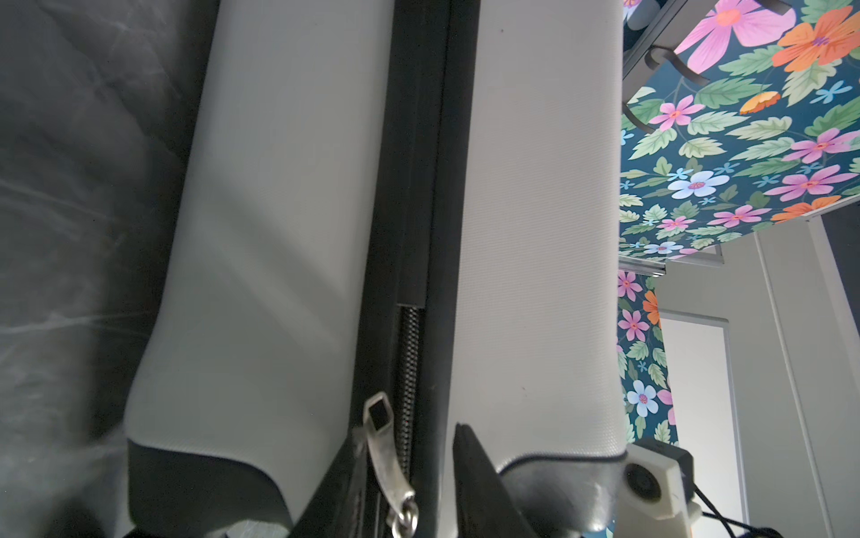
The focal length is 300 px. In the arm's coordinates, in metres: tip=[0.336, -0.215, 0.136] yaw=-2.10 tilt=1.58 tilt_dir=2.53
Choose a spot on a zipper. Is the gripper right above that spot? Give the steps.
Zipper: pixel (409, 354)
Going straight down, the gripper lands at: (390, 442)
Error right in the picture ≈ 0.015 m
Error up in the picture ≈ -0.020 m (measured parallel to the ground, though from here the point appears above the landing spot)
Picture right, in the arm's axes = (cos(yaw), sin(yaw)) = (cos(-2.10), sin(-2.10)) = (-0.505, -0.863)
Picture up, in the arm's axes = (-sin(yaw), cos(yaw)) = (0.863, -0.505)
Move = error right × picture right + error up × picture up = 0.015 × (-0.505, -0.863) + (-0.020) × (0.863, -0.505) = (-0.025, -0.003) m
Goal = tip + move = (0.336, -0.215) + (-0.025, -0.003) = (0.311, -0.218) m
Distance to move = √((-0.025)² + (-0.003)²) = 0.025 m
Lined up (within 0.02 m)? 0.025 ≥ 0.02, so no
